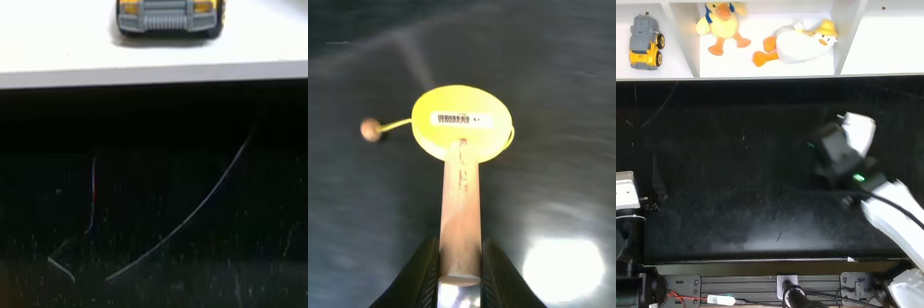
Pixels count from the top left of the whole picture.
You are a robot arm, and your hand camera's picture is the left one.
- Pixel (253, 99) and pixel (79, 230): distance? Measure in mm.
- Between pixel (253, 99) and pixel (79, 230), the distance is 197 millimeters.
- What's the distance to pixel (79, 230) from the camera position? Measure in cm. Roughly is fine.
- The z-distance from the camera to pixel (79, 230) is 33 centimeters.
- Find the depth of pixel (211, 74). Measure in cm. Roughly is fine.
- Relative to the camera, pixel (211, 74) sits at a depth of 30 centimeters.
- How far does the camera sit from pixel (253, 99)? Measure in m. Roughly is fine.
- Pixel (253, 99) appears at a camera distance of 0.44 meters.
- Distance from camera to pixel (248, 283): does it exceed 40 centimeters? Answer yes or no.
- no
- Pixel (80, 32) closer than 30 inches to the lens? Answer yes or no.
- yes
